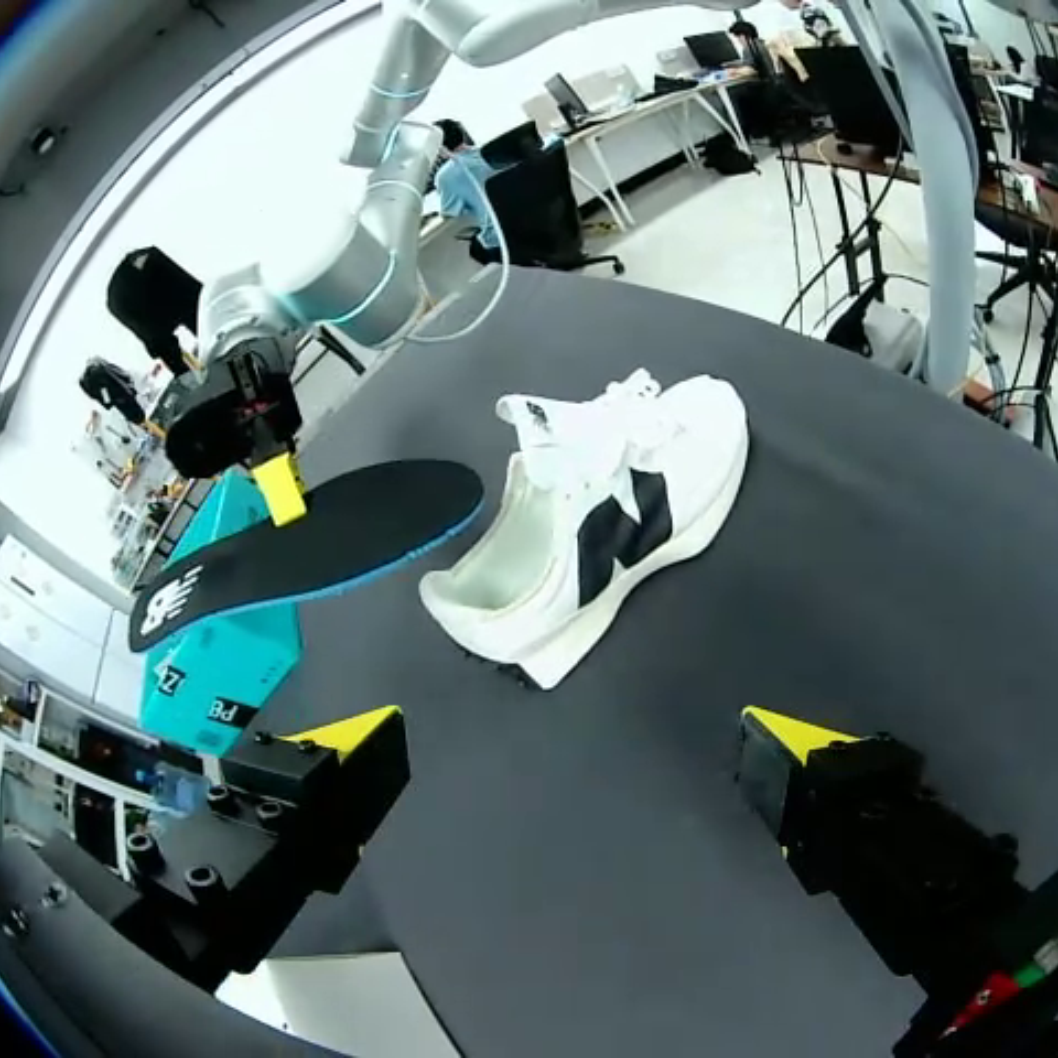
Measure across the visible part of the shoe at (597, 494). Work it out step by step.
Real size ≈ 24.1 cm
Edge pixels: (522, 670), (649, 376)
Size in the image = √((649 - 522)² + (670 - 376)²) = 320 px
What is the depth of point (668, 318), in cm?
51.6
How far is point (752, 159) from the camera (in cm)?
244.7
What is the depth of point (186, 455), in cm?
25.3
